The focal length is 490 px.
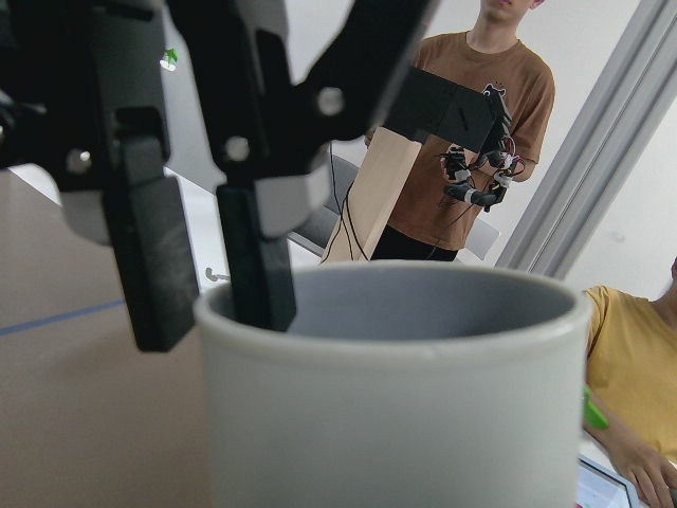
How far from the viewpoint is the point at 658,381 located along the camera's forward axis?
1141 mm

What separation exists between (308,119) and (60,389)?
463 millimetres

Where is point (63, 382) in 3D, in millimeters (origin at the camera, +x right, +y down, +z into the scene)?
(-257, 121, 455)

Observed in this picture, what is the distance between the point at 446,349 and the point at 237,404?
1.85 inches

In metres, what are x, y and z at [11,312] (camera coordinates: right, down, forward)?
(-0.347, 0.064, 0.514)

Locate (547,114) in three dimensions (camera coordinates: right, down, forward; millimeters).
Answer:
(659, -436, 1551)

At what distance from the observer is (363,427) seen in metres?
0.10

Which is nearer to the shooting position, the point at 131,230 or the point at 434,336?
the point at 131,230

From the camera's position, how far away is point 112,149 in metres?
0.09

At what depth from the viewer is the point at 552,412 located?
0.11 meters

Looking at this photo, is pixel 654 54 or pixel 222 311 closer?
pixel 222 311

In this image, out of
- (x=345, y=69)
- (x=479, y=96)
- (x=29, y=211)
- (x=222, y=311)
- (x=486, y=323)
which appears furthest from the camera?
(x=479, y=96)

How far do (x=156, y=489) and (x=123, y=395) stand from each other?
0.370 feet

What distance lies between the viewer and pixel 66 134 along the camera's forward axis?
90 mm

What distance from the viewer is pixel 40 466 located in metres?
0.37

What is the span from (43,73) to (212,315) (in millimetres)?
58

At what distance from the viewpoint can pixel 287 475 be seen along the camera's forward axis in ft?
0.34

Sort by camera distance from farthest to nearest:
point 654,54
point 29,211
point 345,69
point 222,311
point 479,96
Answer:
point 479,96 → point 29,211 → point 654,54 → point 222,311 → point 345,69

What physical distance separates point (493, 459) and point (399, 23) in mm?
85

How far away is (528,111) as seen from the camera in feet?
5.10

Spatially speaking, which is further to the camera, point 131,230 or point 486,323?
point 486,323

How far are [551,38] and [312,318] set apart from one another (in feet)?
7.71

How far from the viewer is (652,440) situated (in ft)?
3.63
